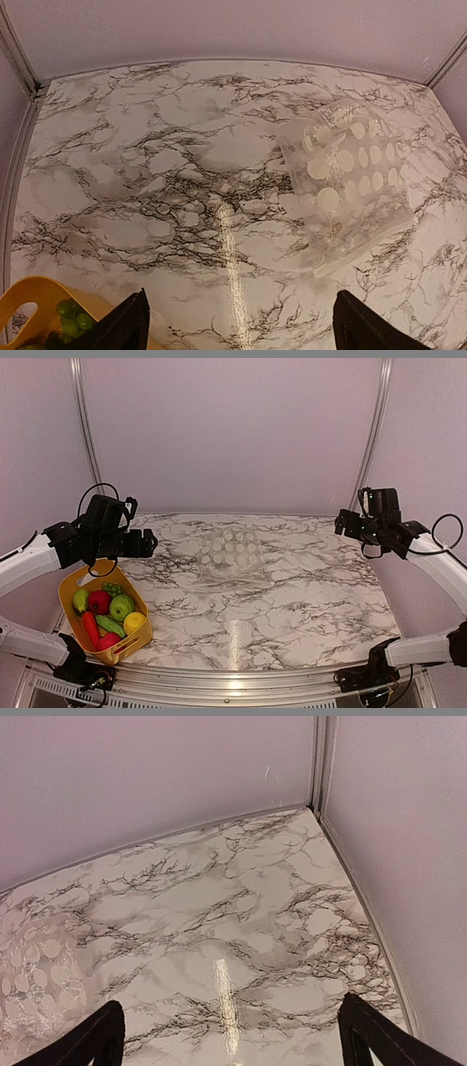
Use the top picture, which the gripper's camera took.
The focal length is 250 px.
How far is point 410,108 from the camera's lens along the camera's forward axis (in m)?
0.54

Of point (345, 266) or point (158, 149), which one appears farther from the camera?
point (158, 149)

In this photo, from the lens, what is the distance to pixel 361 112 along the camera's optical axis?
0.34 meters

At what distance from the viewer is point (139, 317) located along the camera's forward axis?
3.31 inches

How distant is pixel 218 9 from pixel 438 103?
73.2 centimetres

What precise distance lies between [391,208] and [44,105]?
2.273ft

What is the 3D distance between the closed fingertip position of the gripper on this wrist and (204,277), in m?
0.22

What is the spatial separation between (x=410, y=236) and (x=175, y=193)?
1.345 ft

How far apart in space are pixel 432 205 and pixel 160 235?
1.714 ft

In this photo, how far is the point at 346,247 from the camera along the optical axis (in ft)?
1.11

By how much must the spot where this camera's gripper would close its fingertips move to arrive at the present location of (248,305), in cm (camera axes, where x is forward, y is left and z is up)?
(19.3, -1.2, -10.7)

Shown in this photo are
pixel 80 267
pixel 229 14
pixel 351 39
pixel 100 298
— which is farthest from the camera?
pixel 351 39

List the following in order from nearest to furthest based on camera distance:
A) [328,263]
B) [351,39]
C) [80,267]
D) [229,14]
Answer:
1. [80,267]
2. [328,263]
3. [229,14]
4. [351,39]

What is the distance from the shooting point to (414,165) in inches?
17.53

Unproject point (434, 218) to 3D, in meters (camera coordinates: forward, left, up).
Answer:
(0.391, -0.401, -0.079)

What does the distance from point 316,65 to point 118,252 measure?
0.57m

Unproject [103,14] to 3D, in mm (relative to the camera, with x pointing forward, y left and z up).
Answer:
(350, 258, 316)

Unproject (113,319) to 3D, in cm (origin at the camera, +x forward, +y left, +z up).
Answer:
(6.9, 4.3, -4.8)

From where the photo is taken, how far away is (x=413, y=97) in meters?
0.57

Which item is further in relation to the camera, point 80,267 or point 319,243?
point 319,243

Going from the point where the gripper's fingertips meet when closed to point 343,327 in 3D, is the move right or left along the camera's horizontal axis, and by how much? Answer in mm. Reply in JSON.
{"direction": "right", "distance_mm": 41}

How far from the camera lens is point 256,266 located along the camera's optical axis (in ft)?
1.02

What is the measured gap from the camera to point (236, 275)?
0.989 ft

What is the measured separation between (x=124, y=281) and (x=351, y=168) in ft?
1.10

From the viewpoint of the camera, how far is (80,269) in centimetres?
27.0

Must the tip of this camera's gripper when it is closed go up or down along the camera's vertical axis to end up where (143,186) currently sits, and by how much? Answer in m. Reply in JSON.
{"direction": "up", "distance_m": 0.044}

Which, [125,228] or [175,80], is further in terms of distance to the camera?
[175,80]
